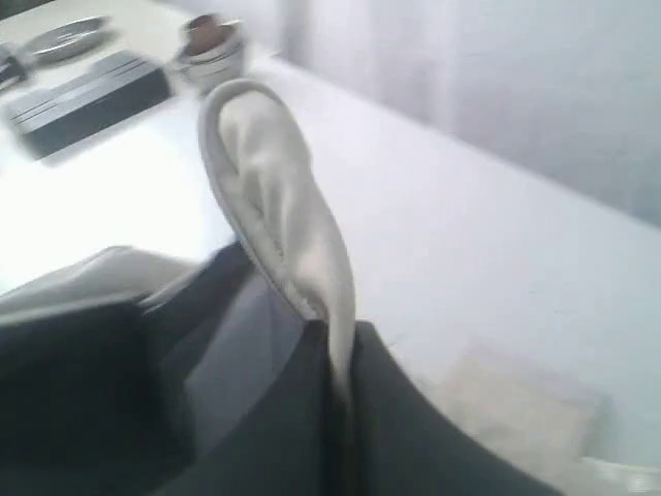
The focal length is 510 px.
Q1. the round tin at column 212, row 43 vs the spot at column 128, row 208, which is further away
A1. the round tin at column 212, row 43

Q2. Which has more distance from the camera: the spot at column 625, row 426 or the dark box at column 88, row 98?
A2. the dark box at column 88, row 98

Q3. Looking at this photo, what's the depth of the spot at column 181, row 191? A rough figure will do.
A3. ~0.73 meters

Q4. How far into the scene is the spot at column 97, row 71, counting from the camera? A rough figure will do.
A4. ~1.02 meters

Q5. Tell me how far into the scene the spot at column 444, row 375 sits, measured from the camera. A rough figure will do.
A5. ~0.44 meters

